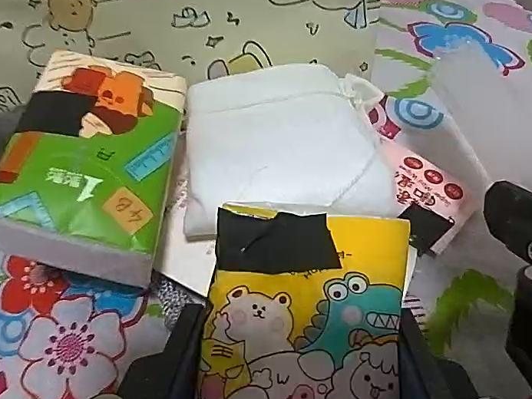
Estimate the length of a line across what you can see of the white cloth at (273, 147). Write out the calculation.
Actual span ≈ 6.9 cm
Edge pixels: (186, 158), (378, 136)
Span in pixels = sqrt((378 - 186)^2 + (158 - 136)^2) = 193 px
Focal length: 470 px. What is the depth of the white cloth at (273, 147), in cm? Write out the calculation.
Depth = focal length * actual span / span in pixels = 470 * 6.9 / 193 = 16.8 cm
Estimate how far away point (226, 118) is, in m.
0.17
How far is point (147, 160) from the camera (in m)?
0.14
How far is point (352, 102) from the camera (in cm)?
18.4
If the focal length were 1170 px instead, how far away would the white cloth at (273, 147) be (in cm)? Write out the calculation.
Depth = focal length * actual span / span in pixels = 1170 * 6.9 / 193 = 41.8 cm
